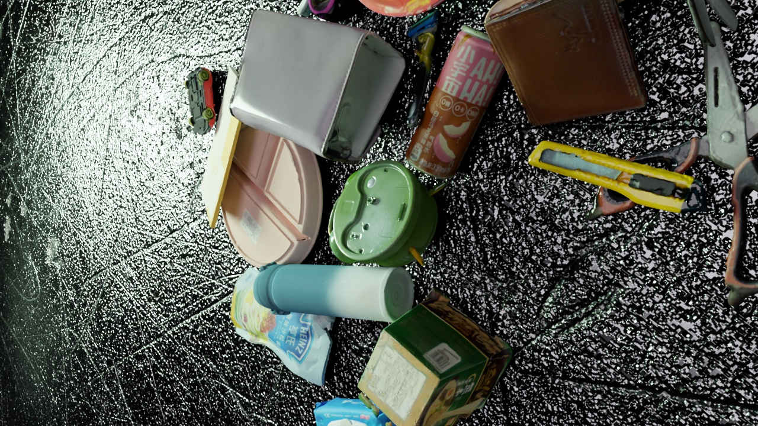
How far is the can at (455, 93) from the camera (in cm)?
55.3
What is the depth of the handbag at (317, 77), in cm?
65.1
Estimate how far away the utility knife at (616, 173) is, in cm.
46.7
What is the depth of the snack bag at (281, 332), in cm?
76.7
